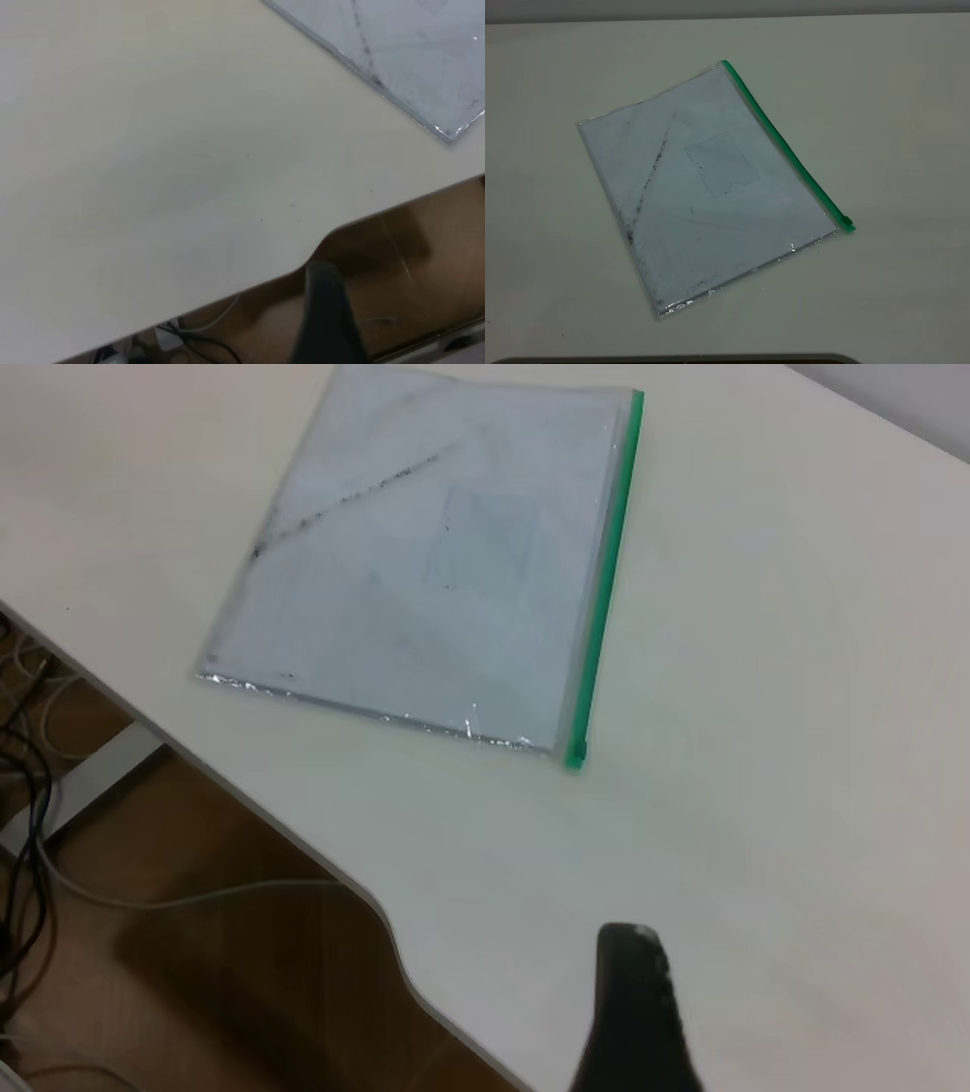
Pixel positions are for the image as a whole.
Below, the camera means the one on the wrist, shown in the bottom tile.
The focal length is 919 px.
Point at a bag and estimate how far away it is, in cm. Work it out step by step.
Position in the image: (424, 545)
Edge pixels: (274, 499), (613, 582)
Span in the image = √((613 - 274)² + (582 - 499)²) = 349 px
Actual span ≈ 23.5 cm
Distance from the camera = focal length · actual span / span in the image = 919 · 23.5 / 349 = 61.9 cm
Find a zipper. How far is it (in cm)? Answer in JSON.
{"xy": [576, 757], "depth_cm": 54.3}
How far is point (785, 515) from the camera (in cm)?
66.4
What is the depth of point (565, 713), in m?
0.56
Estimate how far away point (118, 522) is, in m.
0.61
